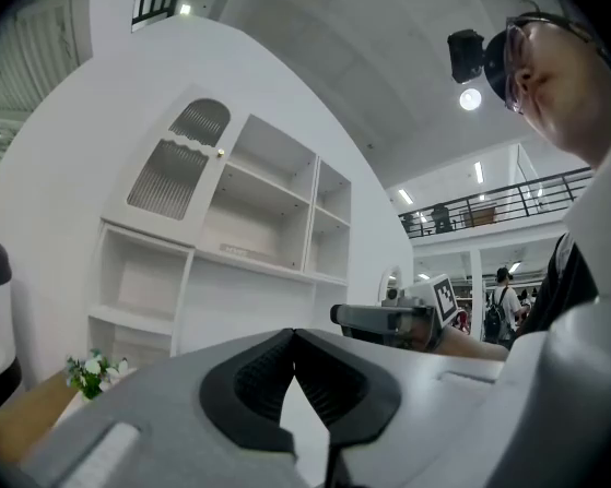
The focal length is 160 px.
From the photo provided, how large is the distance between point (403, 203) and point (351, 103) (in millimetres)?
3939

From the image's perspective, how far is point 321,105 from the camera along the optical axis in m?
1.495

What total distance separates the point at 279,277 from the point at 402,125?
18.164 ft

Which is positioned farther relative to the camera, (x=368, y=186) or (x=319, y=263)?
(x=368, y=186)

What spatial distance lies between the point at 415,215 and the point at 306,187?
4.939 m

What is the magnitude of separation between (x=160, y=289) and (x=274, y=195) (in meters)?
0.624

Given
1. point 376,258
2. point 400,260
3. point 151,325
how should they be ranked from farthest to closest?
point 400,260 > point 376,258 > point 151,325

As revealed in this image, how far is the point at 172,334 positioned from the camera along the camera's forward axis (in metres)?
0.340

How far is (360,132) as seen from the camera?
443.1cm

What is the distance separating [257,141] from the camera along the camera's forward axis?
2.540 feet

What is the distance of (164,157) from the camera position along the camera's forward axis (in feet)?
1.265

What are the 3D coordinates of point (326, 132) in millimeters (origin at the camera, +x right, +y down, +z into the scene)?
(208, -1054, 1401)

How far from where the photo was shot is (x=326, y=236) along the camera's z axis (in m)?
1.025

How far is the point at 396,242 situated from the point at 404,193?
4.662m

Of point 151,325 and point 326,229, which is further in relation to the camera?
point 326,229

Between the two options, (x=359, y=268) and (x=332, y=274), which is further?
(x=359, y=268)

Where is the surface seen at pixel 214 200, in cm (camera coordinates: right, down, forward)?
(-42.4, -21.1, 70.1)

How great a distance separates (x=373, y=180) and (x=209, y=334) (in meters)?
2.079

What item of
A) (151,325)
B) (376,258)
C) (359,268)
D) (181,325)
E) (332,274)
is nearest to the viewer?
(151,325)

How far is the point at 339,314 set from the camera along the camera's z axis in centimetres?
19.7

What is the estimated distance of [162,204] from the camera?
1.230 feet

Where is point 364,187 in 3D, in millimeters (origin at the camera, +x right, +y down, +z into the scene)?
(617, -592, 1641)

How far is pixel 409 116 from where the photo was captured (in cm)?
358.0
